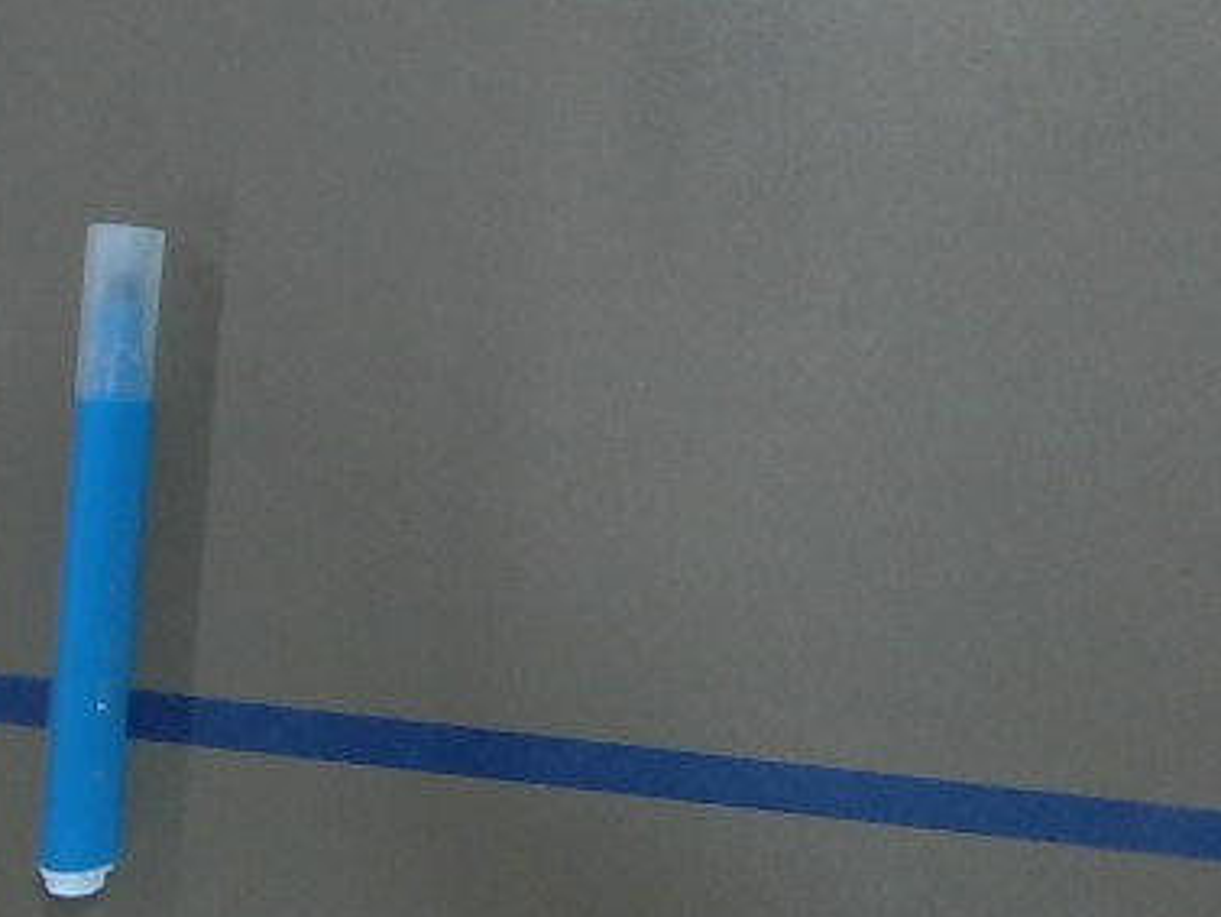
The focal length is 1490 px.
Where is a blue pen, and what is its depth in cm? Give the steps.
Position in the image: (124, 254)
Edge pixels: (74, 897), (126, 228)
Span in pixels = sqrt((126 - 74)**2 + (897 - 228)**2) = 671 px
Real span ~ 13.3 cm
Depth = focal length * real span / span in pixels = 1490 * 13.3 / 671 = 29.5 cm
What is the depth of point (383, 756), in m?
0.31
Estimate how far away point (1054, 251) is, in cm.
30.9
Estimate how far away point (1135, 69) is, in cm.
31.0
